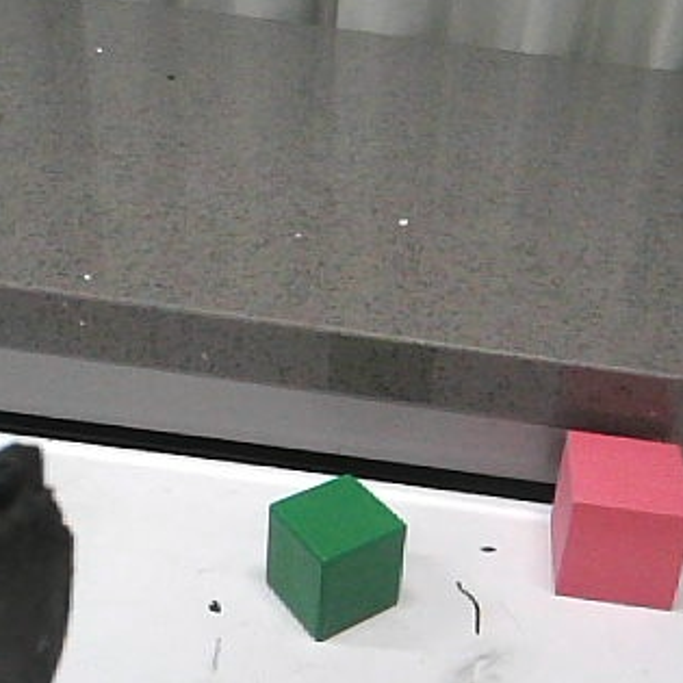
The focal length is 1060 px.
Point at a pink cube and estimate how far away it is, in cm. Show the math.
Location: (623, 501)
Edges: (611, 602), (634, 441)
Apparent span = sqrt((634 - 611)^2 + (602 - 441)^2) = 163 px
Actual span ≈ 8.2 cm
Depth = focal length * actual span / apparent span = 1060 * 8.2 / 163 = 53.3 cm
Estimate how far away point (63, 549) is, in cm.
10.4
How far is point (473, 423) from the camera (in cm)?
58.9
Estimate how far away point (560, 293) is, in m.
0.634
